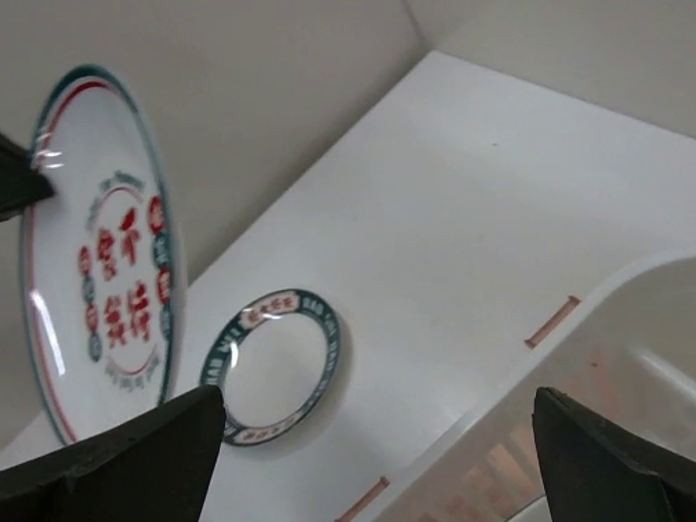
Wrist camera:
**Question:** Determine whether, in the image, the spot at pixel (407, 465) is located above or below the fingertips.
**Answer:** Below.

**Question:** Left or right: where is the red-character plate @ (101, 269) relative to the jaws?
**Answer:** Left.

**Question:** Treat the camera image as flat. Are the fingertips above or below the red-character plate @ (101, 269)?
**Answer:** Below.

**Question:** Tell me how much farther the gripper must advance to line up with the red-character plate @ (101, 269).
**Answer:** ~13.0 centimetres.

